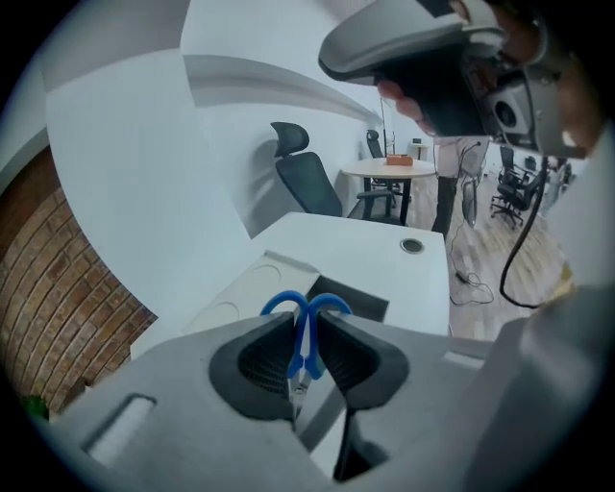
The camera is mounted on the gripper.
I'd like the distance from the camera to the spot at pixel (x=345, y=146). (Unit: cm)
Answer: 148.7 centimetres
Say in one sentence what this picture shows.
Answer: A gripper holds a pair of blue-handled scissors over a white table in a bright office.
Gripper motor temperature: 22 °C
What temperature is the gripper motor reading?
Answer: The gripper motor reads 22 °C.
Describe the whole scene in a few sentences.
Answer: In a bright, white-walled office, a gripper holds scissors above a white table that has a shallow tray and a dark rectangular area on it. Another handheld device is held up at the upper right, and behind the table are dark office chairs, a round table and a person standing. Part of a brick-patterned wall shows on the left.
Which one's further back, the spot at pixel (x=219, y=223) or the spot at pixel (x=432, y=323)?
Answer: The spot at pixel (x=219, y=223)
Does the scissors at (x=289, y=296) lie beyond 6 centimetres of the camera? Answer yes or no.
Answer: Yes
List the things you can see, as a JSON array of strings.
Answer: ["gripper", "scissors", "white table", "tray", "office chairs", "round table", "orange box", "handheld device", "hand", "cable", "person", "brick-patterned wall"]
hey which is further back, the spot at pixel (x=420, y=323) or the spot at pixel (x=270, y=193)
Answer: The spot at pixel (x=270, y=193)
